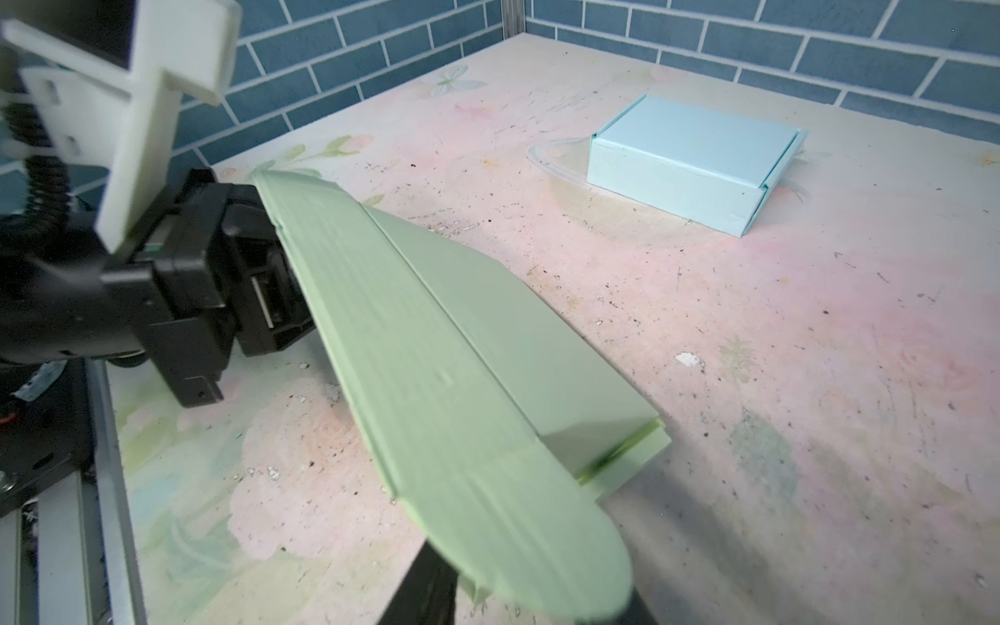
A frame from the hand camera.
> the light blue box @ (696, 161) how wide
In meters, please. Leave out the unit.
0.153
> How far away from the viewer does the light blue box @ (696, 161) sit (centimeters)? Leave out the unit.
29.1
